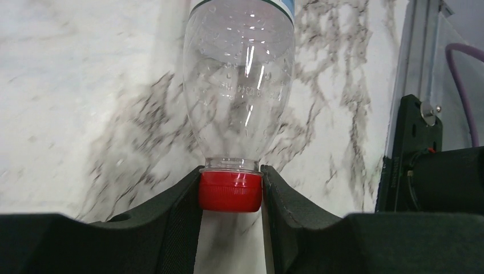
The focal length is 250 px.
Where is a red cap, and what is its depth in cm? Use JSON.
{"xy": [230, 189], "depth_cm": 11.6}
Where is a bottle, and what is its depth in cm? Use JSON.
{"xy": [239, 33], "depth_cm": 12.5}
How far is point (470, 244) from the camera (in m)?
0.032
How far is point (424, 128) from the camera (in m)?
0.274
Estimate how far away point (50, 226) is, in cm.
3.3
